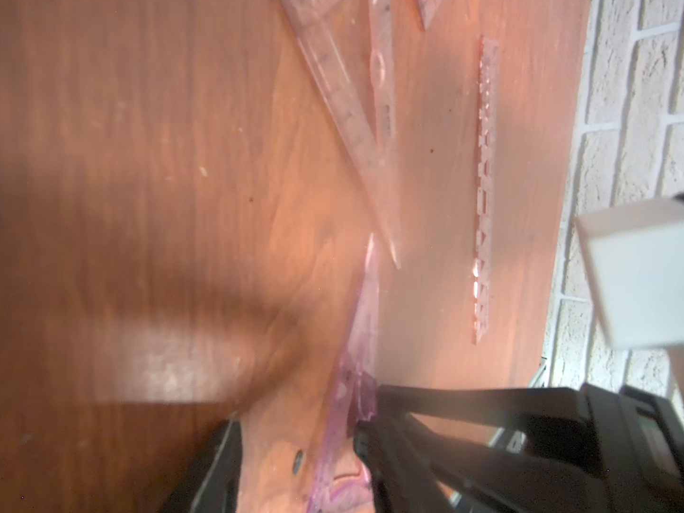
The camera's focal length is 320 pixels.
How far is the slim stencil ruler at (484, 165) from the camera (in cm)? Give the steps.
Real size ≈ 20.6 cm
Edge pixels: (480, 341), (488, 41)
Size in the image = √((488 − 480)² + (341 − 41)²) = 300 px
Distance = focal length × real size ÷ size in the image = 320 × 20.6 ÷ 300 = 22.0 cm
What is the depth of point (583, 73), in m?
0.490
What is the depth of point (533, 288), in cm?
40.3
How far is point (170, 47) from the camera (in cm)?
7.4
